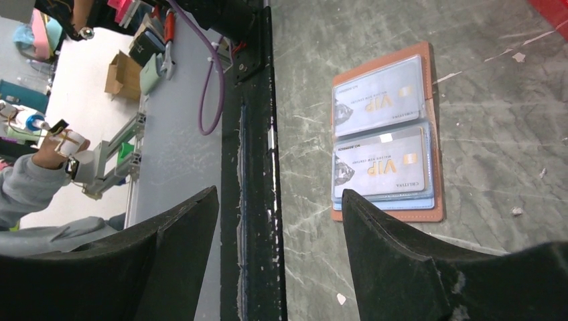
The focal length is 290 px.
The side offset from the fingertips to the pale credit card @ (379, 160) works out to 8.6 cm to the right.
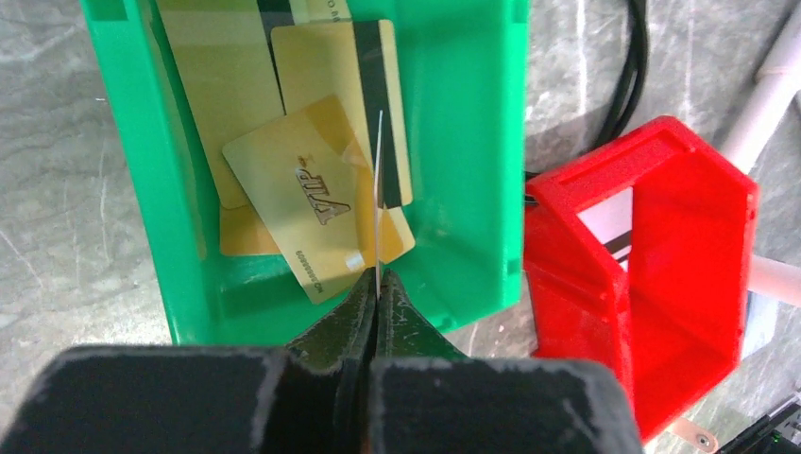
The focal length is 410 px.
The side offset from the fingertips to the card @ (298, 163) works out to 3.7 cm to the left.
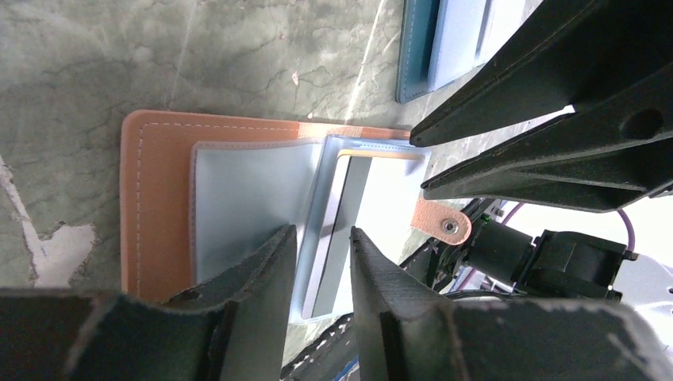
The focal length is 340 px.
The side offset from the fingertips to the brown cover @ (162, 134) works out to 4.1 cm to the left.
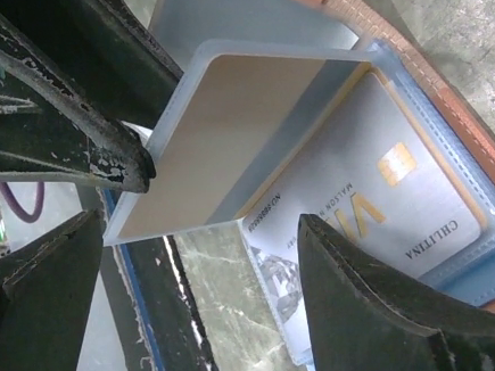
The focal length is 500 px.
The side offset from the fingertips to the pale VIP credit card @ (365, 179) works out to 5.0 cm to the right.
